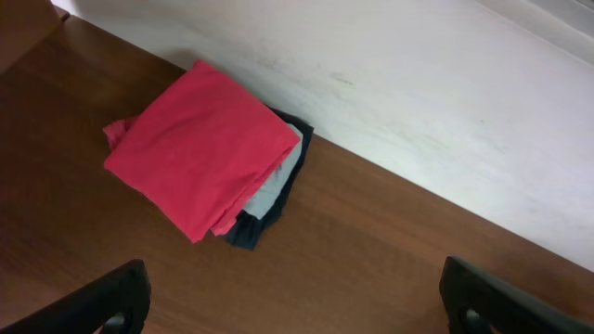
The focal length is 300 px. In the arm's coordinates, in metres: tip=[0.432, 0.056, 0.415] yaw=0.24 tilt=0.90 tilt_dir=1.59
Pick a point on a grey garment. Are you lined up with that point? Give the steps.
Grey garment: at (261, 202)
Where the gripper would land if it went straight down: (223, 293)
Error right in the picture ≈ 0.041 m
Error up in the picture ≈ 0.132 m
Picture right, in the arm's axes = (cos(yaw), sin(yaw)) = (cos(0.24), sin(0.24)) = (0.971, 0.238)
Picture up, in the arm's axes = (-sin(yaw), cos(yaw)) = (-0.238, 0.971)
Move = error right × picture right + error up × picture up = 0.041 × (0.971, 0.238) + 0.132 × (-0.238, 0.971) = (0.008, 0.138) m
Target = tip + move = (0.432, 0.056) + (0.008, 0.138) = (0.440, 0.194) m
Length of the move = √(0.008² + 0.138²) = 0.138 m
Lined up (within 0.02 m)? 0.138 ≥ 0.02, so no
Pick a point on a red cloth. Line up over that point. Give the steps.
Red cloth: at (199, 152)
Where the gripper would land if it went straight down: (223, 293)
Error right in the picture ≈ -0.060 m
Error up in the picture ≈ 0.191 m
Picture right, in the arm's axes = (cos(yaw), sin(yaw)) = (cos(0.24), sin(0.24)) = (0.971, 0.238)
Picture up, in the arm's axes = (-sin(yaw), cos(yaw)) = (-0.238, 0.971)
Move = error right × picture right + error up × picture up = -0.060 × (0.971, 0.238) + 0.191 × (-0.238, 0.971) = (-0.104, 0.171) m
Target = tip + move = (0.432, 0.056) + (-0.104, 0.171) = (0.328, 0.227) m
Length of the move = √((-0.104)² + 0.171²) = 0.200 m
Lined up already (within 0.02 m)? 0.200 ≥ 0.02, so no
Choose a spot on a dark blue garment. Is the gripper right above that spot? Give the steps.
Dark blue garment: at (242, 237)
Where the gripper would land if it went straight down: (223, 293)
Error right in the picture ≈ 0.021 m
Error up in the picture ≈ 0.085 m
Picture right, in the arm's axes = (cos(yaw), sin(yaw)) = (cos(0.24), sin(0.24)) = (0.971, 0.238)
Picture up, in the arm's axes = (-sin(yaw), cos(yaw)) = (-0.238, 0.971)
Move = error right × picture right + error up × picture up = 0.021 × (0.971, 0.238) + 0.085 × (-0.238, 0.971) = (0.000, 0.088) m
Target = tip + move = (0.432, 0.056) + (0.000, 0.088) = (0.432, 0.144) m
Length of the move = √(0.000² + 0.088²) = 0.088 m
Lined up (within 0.02 m)? 0.088 ≥ 0.02, so no
